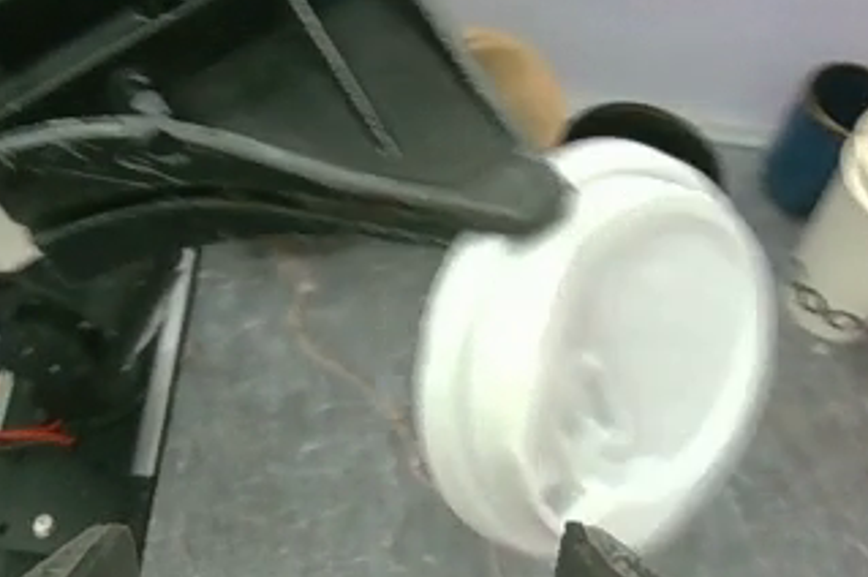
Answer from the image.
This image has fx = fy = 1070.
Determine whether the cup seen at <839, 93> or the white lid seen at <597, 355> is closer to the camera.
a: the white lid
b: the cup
a: the white lid
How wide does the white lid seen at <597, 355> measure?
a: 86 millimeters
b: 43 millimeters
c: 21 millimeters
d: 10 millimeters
a: 86 millimeters
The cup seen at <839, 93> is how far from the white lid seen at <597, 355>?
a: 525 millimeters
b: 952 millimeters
a: 525 millimeters
